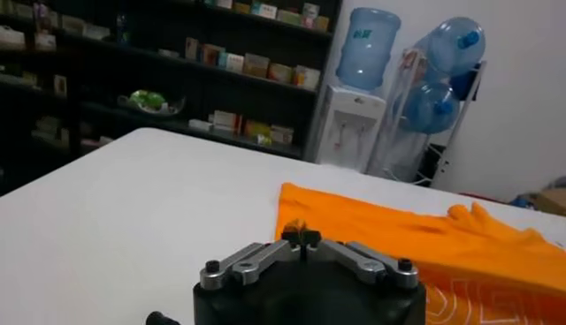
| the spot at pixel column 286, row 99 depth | 1912 millimeters |
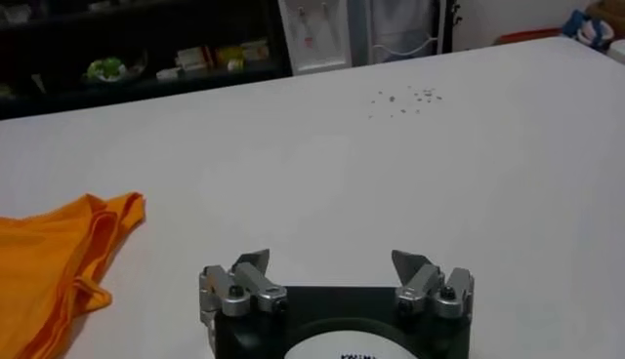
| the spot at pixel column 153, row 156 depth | 485 millimeters |
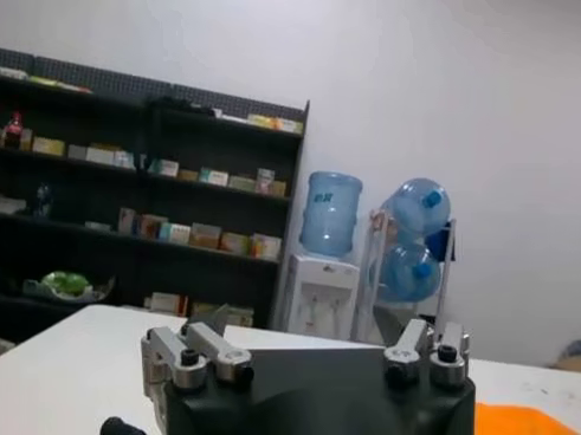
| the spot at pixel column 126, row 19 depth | 2143 millimeters |
